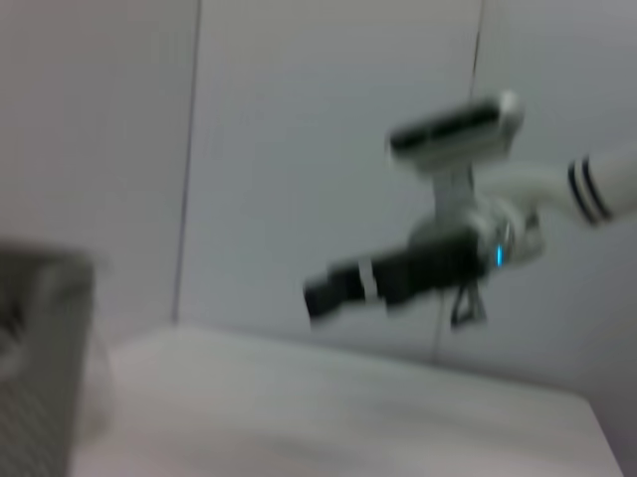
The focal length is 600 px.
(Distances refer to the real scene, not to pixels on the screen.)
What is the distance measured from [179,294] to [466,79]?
0.517 metres

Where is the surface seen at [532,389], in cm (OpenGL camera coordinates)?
(28.0, -18.7, -77.5)

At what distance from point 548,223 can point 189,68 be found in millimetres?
540

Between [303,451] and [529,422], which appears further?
[529,422]

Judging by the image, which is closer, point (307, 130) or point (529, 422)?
point (529, 422)

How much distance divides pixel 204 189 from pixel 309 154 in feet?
0.546

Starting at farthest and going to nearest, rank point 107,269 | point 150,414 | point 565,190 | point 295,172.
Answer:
point 295,172
point 107,269
point 150,414
point 565,190

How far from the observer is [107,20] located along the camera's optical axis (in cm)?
68.1

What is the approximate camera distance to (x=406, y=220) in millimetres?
847

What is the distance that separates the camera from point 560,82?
0.793 meters

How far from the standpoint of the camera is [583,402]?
29.23 inches

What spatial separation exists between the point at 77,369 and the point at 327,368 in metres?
0.487

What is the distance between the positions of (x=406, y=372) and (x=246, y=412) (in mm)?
260

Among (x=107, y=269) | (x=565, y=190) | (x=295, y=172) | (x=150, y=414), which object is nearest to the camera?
(x=565, y=190)

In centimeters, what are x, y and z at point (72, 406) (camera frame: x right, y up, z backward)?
(-12.5, -8.6, -31.8)

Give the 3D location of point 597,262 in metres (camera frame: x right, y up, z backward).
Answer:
(0.374, -0.027, -0.803)

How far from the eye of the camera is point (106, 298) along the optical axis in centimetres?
76.1

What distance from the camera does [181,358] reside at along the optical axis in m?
0.756

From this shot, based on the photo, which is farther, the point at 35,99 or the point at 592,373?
the point at 592,373

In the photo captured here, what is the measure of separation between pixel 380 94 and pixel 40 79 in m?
0.433

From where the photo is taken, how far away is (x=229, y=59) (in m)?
0.873

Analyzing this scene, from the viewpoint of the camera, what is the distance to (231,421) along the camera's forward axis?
58.2cm

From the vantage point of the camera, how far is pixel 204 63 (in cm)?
88.2
